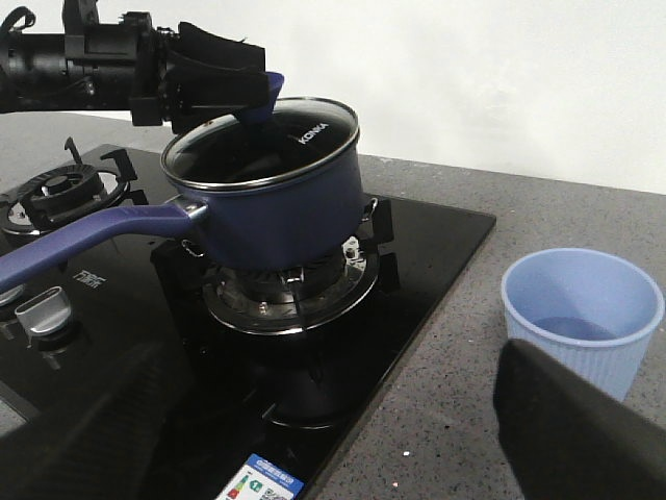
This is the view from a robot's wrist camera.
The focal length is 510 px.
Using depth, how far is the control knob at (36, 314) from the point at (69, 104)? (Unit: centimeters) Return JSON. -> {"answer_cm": 20.9}
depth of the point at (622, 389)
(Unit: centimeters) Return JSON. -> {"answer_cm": 29.5}
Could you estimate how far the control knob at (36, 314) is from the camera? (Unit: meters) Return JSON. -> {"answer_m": 0.473}
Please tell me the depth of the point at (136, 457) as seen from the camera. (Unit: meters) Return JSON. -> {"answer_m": 0.090}
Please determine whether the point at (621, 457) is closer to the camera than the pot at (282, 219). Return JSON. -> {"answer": true}
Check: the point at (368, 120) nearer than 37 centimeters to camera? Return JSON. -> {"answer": false}
